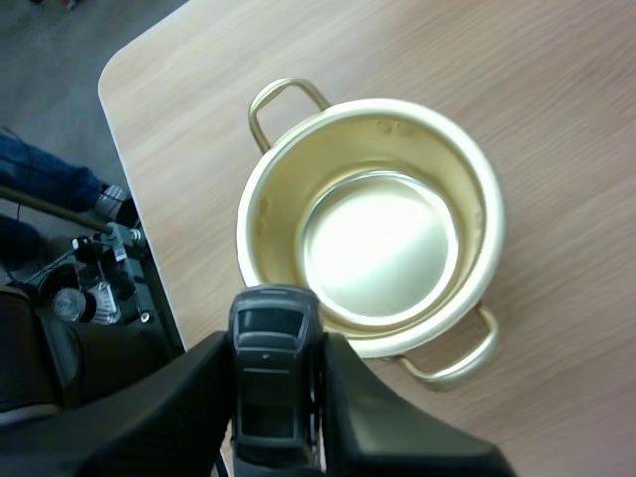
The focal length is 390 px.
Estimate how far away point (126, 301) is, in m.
0.907
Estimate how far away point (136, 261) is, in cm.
97.8
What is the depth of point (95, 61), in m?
1.561
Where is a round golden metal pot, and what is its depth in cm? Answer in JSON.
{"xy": [372, 208], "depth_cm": 30.6}
